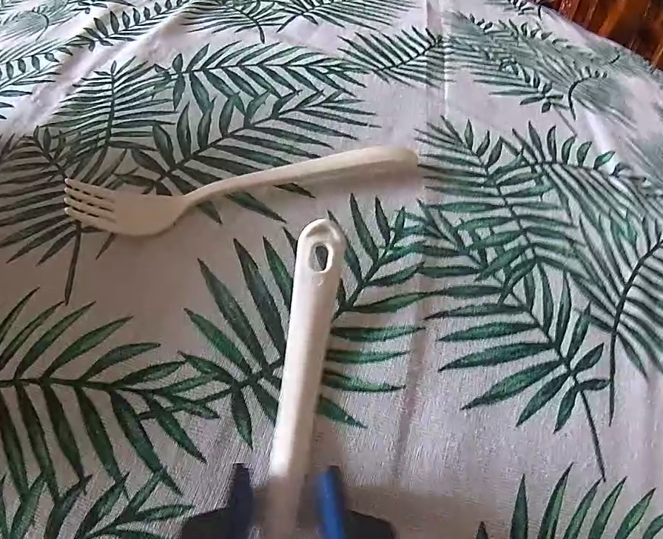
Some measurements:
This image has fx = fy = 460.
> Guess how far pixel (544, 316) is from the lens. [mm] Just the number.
166
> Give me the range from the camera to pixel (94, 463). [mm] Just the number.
114
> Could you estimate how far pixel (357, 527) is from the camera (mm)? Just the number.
86
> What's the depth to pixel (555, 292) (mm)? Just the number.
173
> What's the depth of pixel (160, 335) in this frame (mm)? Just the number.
143
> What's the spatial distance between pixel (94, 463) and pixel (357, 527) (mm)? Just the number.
83
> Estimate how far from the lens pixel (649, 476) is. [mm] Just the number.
130
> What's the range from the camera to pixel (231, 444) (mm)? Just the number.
124
